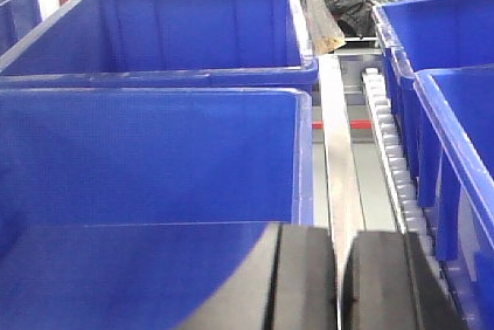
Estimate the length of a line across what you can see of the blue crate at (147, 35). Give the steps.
Actual size ≈ 35.1 cm
Edge pixels: (29, 35), (307, 36)
Size in the image = √((307 − 29)² + (36 − 35)²) = 278 px
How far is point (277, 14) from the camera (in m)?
1.035
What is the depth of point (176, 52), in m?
1.048
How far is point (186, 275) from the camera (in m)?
0.564
